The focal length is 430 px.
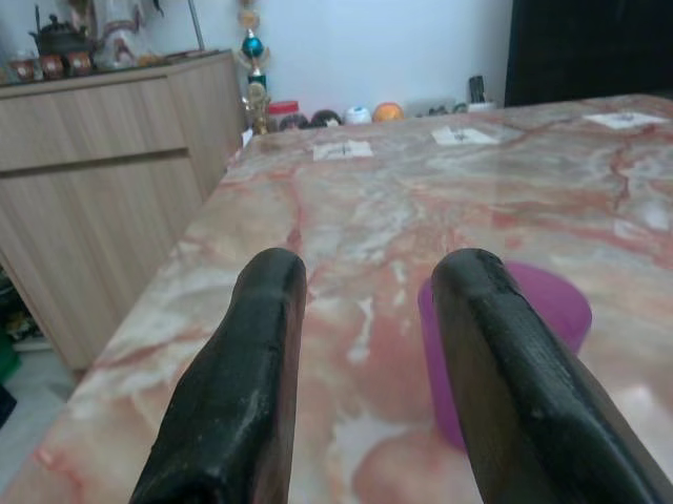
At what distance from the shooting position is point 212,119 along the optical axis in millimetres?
1074

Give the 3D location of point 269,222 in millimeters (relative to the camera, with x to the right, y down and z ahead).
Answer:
(-86, -35, 509)

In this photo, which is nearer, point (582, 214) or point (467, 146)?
point (582, 214)

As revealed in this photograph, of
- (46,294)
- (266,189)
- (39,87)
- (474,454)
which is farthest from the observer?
(46,294)

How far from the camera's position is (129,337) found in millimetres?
333

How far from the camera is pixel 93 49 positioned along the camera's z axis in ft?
3.443

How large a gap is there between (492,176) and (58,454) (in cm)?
53.4

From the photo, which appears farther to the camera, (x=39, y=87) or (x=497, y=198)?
(x=39, y=87)

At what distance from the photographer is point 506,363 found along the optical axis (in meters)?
0.065

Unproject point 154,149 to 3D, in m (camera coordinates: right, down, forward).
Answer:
(-0.412, -0.224, 0.923)

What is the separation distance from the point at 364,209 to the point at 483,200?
0.141m

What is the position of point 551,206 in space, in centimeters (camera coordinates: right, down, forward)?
(23.5, -5.0, 46.6)

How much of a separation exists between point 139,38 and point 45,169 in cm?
46.6

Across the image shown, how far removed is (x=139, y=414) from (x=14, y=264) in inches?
42.05

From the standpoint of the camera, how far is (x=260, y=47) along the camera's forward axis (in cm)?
132.6

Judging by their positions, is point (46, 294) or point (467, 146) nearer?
point (467, 146)

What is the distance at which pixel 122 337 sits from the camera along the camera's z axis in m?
0.334

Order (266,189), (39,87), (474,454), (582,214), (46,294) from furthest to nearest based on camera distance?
(46,294)
(39,87)
(266,189)
(582,214)
(474,454)

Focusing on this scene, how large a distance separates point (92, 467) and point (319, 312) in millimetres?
176

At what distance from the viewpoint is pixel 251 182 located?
65.4cm

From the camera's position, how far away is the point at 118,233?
3.365ft

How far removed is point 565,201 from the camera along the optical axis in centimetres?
47.3

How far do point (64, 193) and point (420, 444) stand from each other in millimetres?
1044
